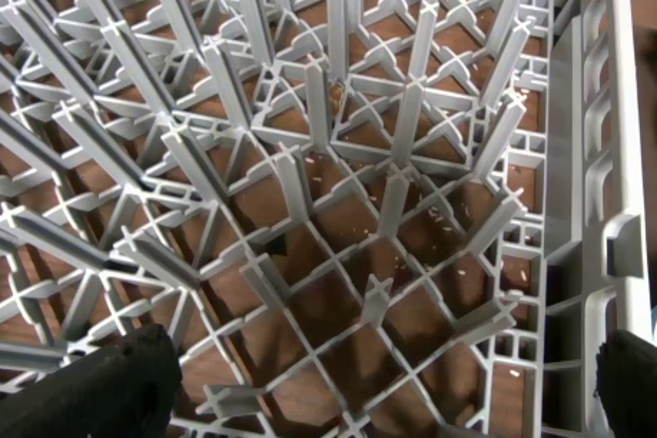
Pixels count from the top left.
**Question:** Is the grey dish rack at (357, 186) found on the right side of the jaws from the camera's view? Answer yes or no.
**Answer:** No.

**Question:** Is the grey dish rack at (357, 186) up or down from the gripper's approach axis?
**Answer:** Down.

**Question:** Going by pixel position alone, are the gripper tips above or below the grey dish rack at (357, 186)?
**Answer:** Below.

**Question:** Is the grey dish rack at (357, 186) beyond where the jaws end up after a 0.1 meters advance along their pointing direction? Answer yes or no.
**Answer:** Yes.

